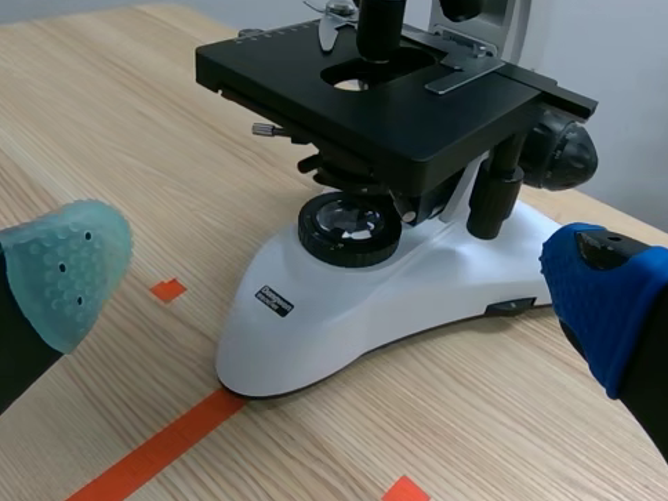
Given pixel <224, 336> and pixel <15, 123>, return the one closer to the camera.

Pixel <224, 336> is nearer the lens.

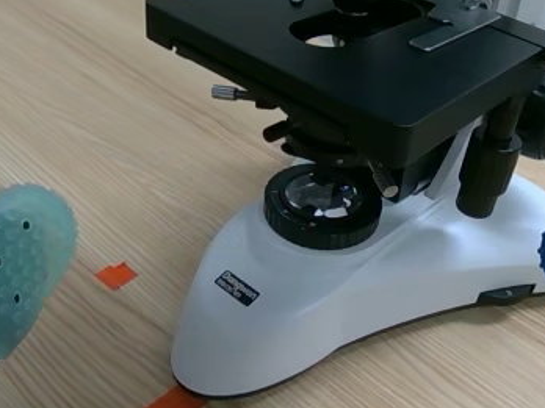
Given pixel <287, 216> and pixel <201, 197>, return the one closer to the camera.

Pixel <287, 216> is nearer the lens.

